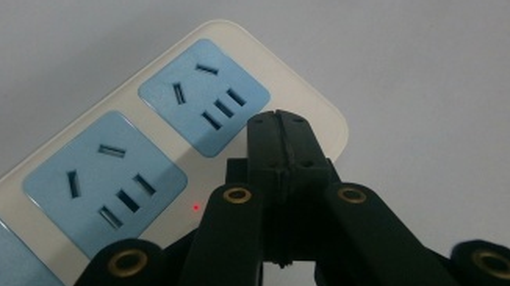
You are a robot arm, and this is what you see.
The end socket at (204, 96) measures 1.3 inches across.
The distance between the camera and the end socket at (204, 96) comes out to 4.5 inches.
